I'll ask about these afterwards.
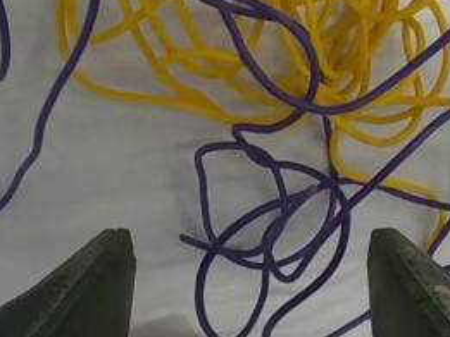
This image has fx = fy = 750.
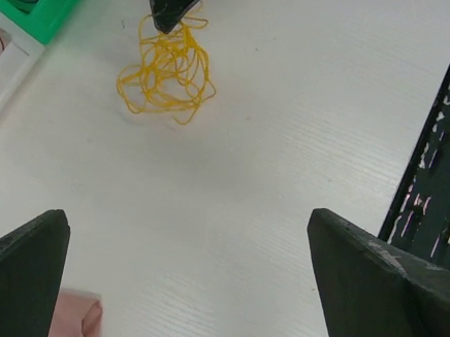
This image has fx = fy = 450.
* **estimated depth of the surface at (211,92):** 0.434 meters
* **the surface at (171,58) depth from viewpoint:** 0.436 meters
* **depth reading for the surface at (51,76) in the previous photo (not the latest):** 0.173 meters
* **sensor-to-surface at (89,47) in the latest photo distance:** 0.440 meters
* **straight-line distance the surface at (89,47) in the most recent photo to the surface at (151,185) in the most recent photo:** 0.155 meters
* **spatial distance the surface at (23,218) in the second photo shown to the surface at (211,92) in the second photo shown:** 0.219 meters
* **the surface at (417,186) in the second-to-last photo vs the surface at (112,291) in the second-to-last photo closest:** the surface at (112,291) in the second-to-last photo
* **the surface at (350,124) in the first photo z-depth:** 0.180 meters
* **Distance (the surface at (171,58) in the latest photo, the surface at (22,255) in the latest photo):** 0.356 meters
